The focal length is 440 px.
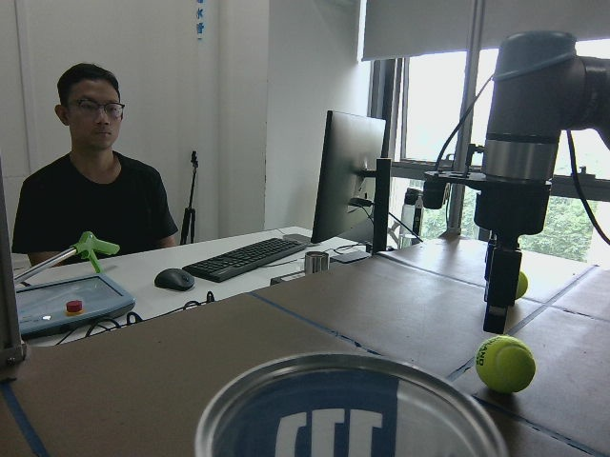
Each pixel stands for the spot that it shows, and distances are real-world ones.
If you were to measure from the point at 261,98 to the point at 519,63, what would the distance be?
6.490ft

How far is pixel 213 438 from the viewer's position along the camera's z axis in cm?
43.9

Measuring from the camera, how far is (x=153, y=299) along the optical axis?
102.2cm

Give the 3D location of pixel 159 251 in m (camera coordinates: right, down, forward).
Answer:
(-0.465, 0.066, 1.413)

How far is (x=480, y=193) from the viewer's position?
0.50 meters

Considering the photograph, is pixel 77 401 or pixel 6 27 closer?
pixel 77 401

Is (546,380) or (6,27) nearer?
(546,380)

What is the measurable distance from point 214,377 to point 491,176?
402 mm

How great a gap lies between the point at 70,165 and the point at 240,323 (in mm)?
1000

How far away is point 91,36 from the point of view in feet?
7.27

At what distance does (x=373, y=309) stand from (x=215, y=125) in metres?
2.02

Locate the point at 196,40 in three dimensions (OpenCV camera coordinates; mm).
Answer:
(-602, -1058, 2455)

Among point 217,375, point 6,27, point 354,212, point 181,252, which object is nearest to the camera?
point 217,375

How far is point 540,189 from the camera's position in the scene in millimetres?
464

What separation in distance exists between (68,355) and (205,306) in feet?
0.76

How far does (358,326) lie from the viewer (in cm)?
70.8

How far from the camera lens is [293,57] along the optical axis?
2361 mm

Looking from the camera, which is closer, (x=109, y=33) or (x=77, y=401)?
(x=77, y=401)

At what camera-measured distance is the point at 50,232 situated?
1.32 meters

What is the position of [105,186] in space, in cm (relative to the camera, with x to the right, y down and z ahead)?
(-64.1, -14.4, 142.0)

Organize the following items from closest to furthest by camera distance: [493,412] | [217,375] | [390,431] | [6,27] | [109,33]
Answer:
[390,431]
[493,412]
[217,375]
[6,27]
[109,33]

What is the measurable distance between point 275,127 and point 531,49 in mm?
1986

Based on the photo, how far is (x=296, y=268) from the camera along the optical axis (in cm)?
130.6
